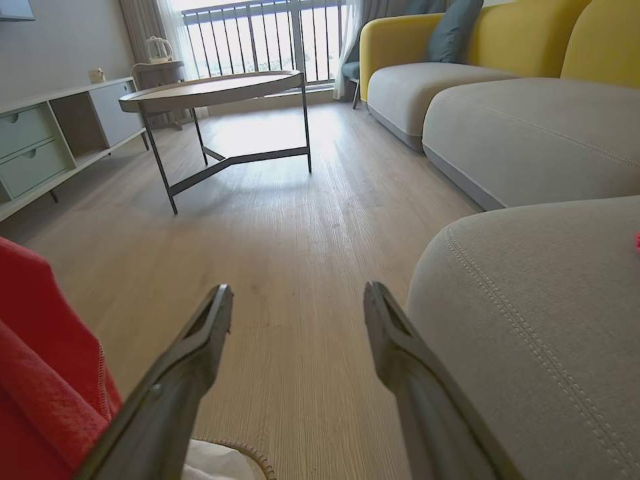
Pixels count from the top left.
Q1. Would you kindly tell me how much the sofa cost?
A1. I'm sorry, but the sofa's price can't be told from the photo.

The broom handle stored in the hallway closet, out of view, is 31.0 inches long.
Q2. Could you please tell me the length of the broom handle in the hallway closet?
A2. The broom handle is 31.0 inches long.

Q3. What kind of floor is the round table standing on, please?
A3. A light wood-look floor.

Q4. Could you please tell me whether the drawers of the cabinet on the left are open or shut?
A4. The drawers are shut.

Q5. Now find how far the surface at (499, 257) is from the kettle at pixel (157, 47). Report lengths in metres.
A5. about 3.35 meters

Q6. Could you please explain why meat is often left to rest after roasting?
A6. Resting lets the juices settle back through the meat, so fewer run out when it is sliced.

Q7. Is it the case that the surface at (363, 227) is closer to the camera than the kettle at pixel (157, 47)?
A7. yes

